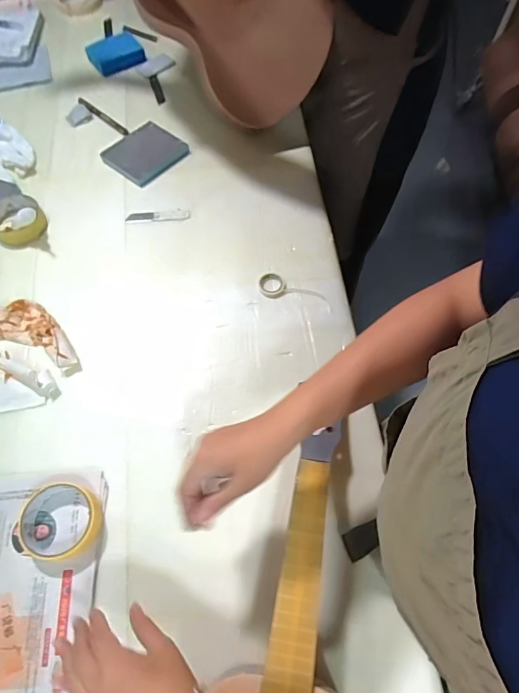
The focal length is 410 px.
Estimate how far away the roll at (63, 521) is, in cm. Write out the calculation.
Endpoints: (13, 527), (103, 526)
Real size ≈ 10.3 cm
Size in pixels = √((103 - 13)² + (527 - 526)²) = 90 px
Depth = focal length · real size / size in pixels = 410 · 10.3 / 90 = 46.9 cm
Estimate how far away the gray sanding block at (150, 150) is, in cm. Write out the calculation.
Endpoints: (100, 155), (189, 148)
Real size ≈ 15.7 cm
Size in pixels = √((189 - 100)² + (155 - 148)²) = 89 px
Depth = focal length · real size / size in pixels = 410 · 15.7 / 89 = 72.3 cm
